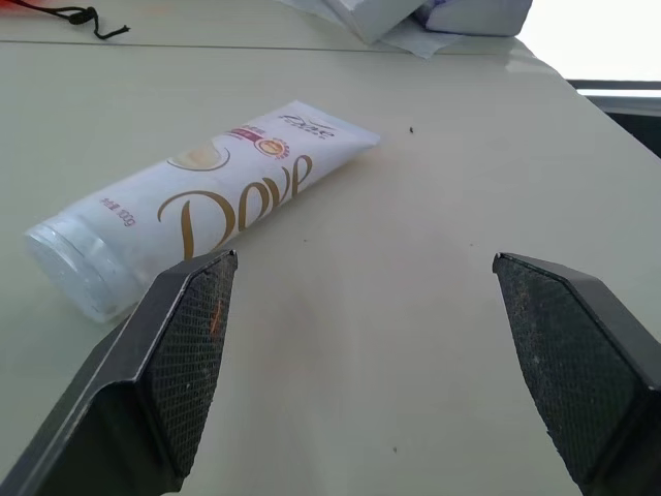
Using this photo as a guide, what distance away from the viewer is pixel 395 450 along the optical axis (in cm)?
11.4

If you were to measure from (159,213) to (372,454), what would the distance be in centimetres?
10.0

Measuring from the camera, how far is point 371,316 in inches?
5.74

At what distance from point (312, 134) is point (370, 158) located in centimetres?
3.8

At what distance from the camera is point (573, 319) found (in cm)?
7.0

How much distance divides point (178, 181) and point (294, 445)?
0.098 metres

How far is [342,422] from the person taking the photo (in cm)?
11.8

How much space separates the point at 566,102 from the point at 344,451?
0.317 m

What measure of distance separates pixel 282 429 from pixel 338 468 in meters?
0.018

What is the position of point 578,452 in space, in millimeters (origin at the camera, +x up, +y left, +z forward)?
(-34, -42, 68)

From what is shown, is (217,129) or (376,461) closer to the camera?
(376,461)

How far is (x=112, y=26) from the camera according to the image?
311 millimetres

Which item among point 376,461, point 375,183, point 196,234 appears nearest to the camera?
point 376,461

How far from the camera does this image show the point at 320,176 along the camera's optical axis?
19.7 centimetres

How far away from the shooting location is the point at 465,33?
1.209ft

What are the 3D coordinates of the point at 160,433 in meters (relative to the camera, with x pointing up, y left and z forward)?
(-0.028, 0.025, 0.061)

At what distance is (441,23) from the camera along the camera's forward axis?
34.9 cm

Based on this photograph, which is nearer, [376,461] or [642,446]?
[642,446]

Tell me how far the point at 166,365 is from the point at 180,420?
0.035ft

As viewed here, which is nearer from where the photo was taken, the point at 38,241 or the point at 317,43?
the point at 38,241

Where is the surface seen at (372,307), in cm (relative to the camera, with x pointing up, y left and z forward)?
(-2.2, -1.7, 14.9)

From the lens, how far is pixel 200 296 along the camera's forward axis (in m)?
0.077

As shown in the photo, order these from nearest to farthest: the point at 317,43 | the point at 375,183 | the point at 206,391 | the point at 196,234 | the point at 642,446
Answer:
the point at 642,446
the point at 206,391
the point at 196,234
the point at 375,183
the point at 317,43
